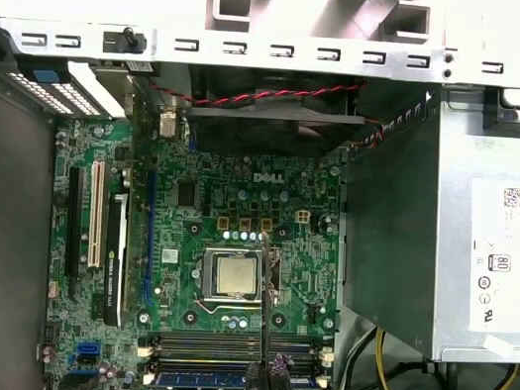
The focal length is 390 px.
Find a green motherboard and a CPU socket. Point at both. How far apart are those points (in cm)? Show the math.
Green motherboard: at (160, 222), depth ~ 33.4 cm
CPU socket: at (231, 269), depth ~ 33.1 cm
Difference across the image ~ 7.2 cm
Depth difference = 33.4 - 33.1 = 0.3 cm
Straight-line distance = sqrt(difference across the image**2 + depth difference**2) = sqrt(7.2**2 + 0.3**2) = 7.2 cm
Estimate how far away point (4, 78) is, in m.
0.244
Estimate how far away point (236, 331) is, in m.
0.335
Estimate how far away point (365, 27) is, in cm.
35.2
